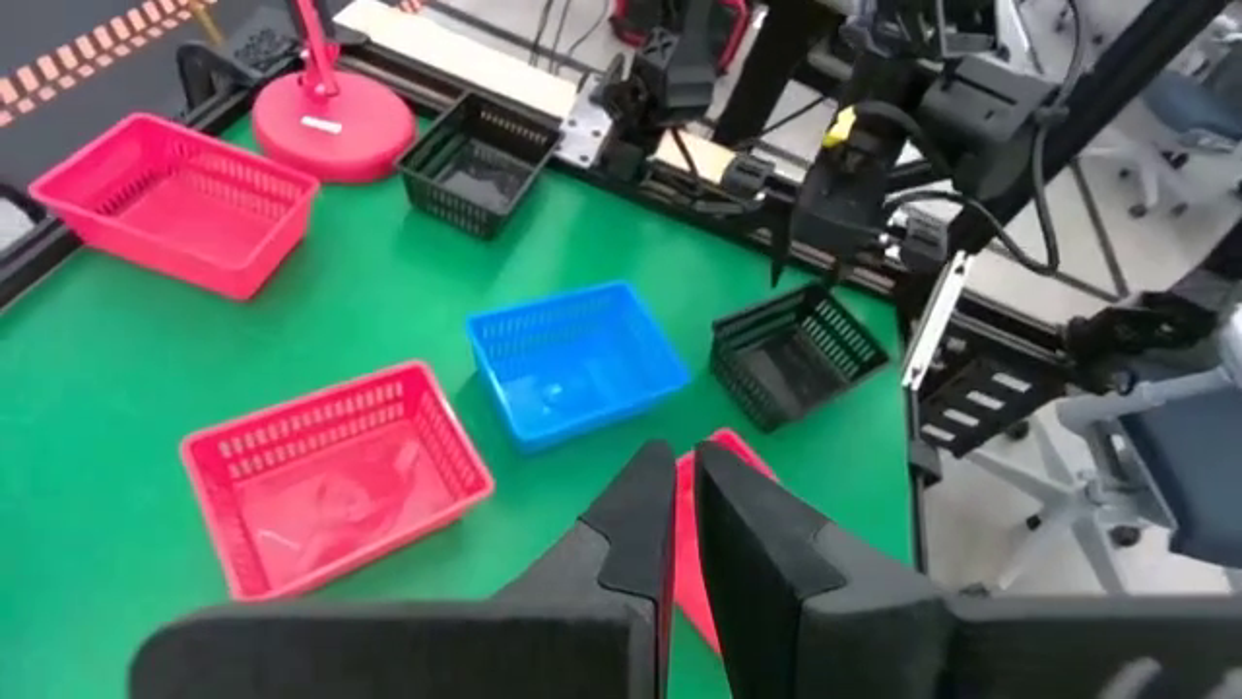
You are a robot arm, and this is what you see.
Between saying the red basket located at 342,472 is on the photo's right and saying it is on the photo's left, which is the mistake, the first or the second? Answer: the first
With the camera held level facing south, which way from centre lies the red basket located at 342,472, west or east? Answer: east
